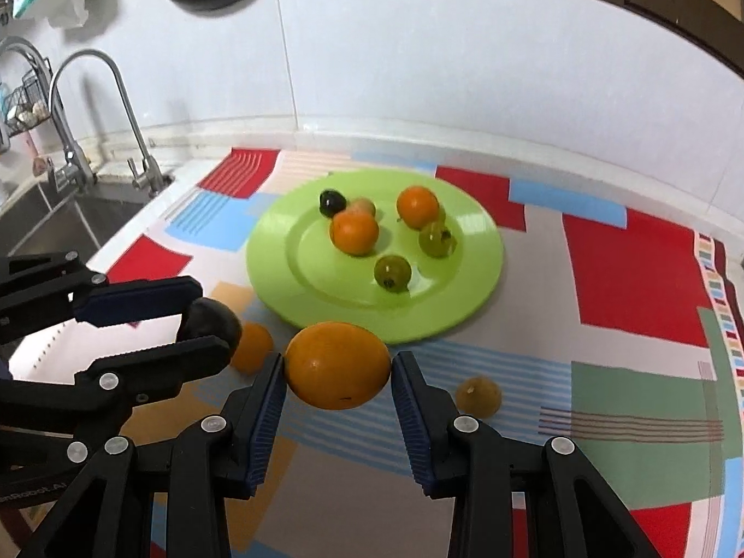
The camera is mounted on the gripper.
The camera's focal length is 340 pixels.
Prompt: I'm curious, is the green fruit near x=393, y=272 wider than 50 mm? (yes/no)
Response: No

Prompt: Where is the tap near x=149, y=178 relative to the dark fruit near x=332, y=203 in the image, left or right?
Response: Left

Prompt: The tap doesn't move, so does the green fruit near x=393, y=272 have to travel farther from the camera or closer to the camera to get to it?
Response: Farther

Prompt: Imagine someone sliding the green fruit near x=393, y=272 over to the tap. Right or left, in the image?
Response: Left

